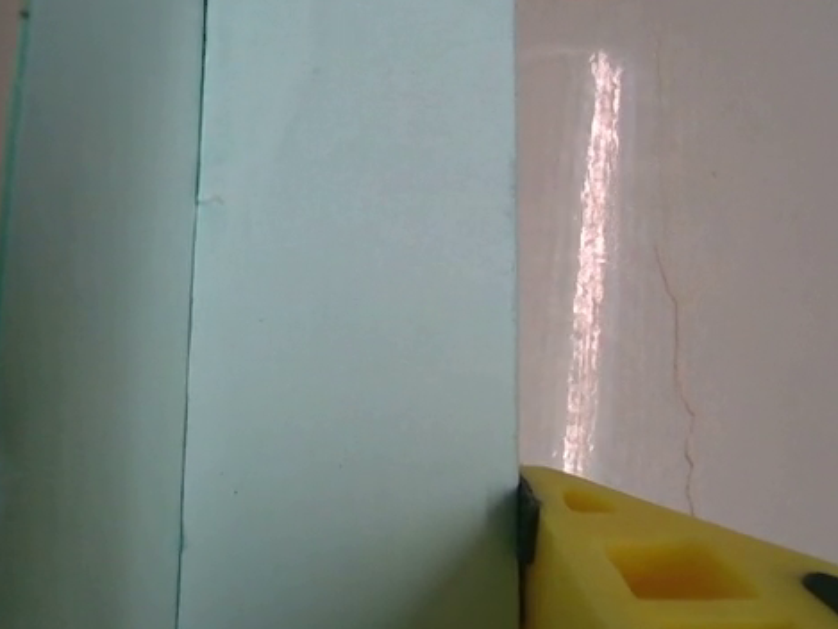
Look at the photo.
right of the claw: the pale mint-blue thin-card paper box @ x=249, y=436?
No.
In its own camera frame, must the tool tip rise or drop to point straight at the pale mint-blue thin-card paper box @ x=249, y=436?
up
